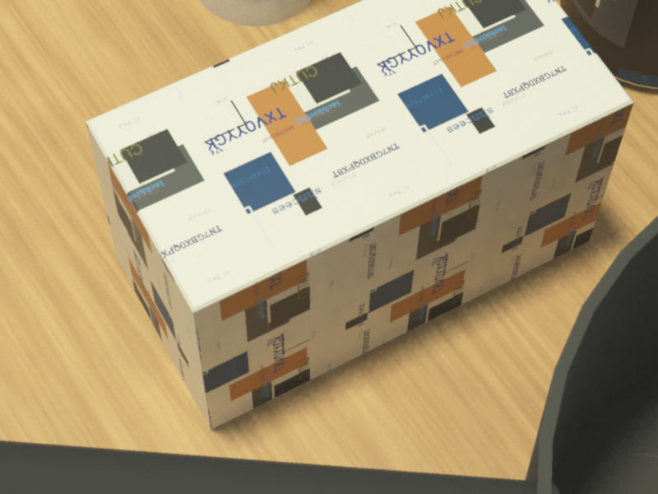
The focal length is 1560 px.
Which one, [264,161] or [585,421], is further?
[585,421]

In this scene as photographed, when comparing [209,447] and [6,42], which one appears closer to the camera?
[209,447]

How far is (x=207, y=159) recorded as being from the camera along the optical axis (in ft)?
1.370

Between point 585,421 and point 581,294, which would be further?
point 581,294

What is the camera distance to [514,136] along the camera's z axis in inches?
16.62

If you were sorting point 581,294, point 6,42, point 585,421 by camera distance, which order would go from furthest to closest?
point 6,42, point 581,294, point 585,421

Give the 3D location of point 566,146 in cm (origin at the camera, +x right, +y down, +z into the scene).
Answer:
(6.5, -2.7, 43.0)

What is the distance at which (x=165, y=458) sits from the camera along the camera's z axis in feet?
1.076

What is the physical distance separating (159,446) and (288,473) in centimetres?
14.1

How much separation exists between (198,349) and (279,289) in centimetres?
2.7

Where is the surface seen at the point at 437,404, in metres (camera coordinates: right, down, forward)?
(0.033, 0.047, 0.471)

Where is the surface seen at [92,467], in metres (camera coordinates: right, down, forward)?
(-0.049, 0.045, 0.321)

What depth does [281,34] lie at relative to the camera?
536 mm

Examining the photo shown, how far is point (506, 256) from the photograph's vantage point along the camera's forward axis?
0.473 meters

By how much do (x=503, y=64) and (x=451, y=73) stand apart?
0.58 inches

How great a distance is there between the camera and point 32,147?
51.3 cm

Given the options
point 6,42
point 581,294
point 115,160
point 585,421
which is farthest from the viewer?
point 6,42

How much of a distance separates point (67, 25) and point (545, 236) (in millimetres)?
183

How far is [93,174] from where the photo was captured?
0.509 meters

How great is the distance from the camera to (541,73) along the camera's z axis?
1.417 feet

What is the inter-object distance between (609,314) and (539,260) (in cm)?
10.6

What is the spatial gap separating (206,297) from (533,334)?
0.128 metres

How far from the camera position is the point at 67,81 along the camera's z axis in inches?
20.72
